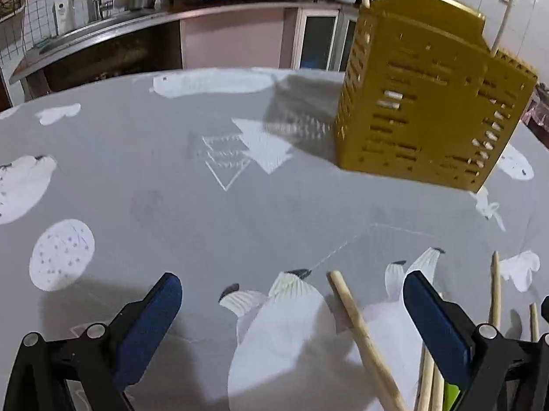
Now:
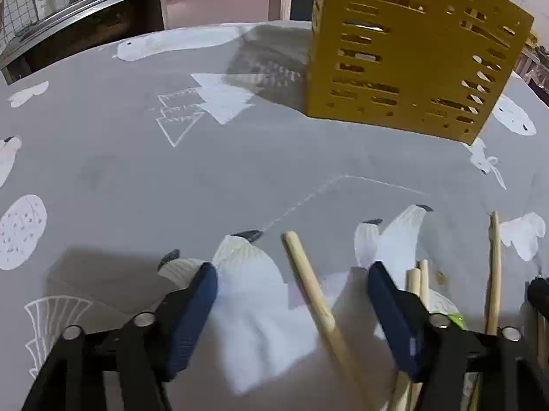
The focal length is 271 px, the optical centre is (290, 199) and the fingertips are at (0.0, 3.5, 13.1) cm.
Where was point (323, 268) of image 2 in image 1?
[362, 300]
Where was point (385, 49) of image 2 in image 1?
[411, 114]
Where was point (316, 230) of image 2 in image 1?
[353, 269]
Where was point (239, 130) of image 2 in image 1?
[284, 180]
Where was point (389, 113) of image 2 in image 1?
[409, 167]
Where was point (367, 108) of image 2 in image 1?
[391, 164]
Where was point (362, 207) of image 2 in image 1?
[389, 250]
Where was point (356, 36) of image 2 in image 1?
[388, 103]
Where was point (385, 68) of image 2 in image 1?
[409, 130]
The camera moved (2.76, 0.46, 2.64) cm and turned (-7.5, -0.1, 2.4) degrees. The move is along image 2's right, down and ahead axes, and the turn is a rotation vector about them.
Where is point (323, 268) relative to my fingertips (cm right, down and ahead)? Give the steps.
Match in image 1: (362, 300)
Lens distortion: too large to triangulate
Depth by eye: about 12.6 cm
Right of the camera = (x - centre x) * depth / focal length = (323 - 290) * 12.6 / 271 = 1.5 cm
Down from the camera = (y - centre y) * depth / focal length = (268 - 199) * 12.6 / 271 = 3.2 cm
From the fingertips = (right, down, depth) - fingertips = (1.5, 3.2, 12.6) - (0.0, 3.5, 13.1) = (1.5, -0.3, -0.5) cm
Between the fingers? yes
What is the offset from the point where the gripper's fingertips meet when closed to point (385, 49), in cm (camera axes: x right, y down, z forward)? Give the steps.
Match in image 1: (411, 114)
Lens distortion: noticeable, but triangulation still works here
Corrected for the turn = (411, 114) rotated by (7.5, 0.1, -2.4) degrees = (413, 68)
Shift in x = 413 - 385 = 28 px
Pixels from centre = 413 - 290 = 123 px
Depth = (focal length * move right - pixels from centre * move ahead) / shift = (271 * 2.76 - 123 * 2.64) / 28 = (747.96 - 324.72) / 28 = 423.24 / 28 = 15.1 cm
Right of the camera: about 6.2 cm
Down from the camera: about -9.9 cm
From the fingertips = (right, down, depth) - fingertips = (6.2, -9.9, 15.1) - (0.0, 3.5, 13.1) = (6.2, -13.4, 2.0) cm
Between the fingers? no
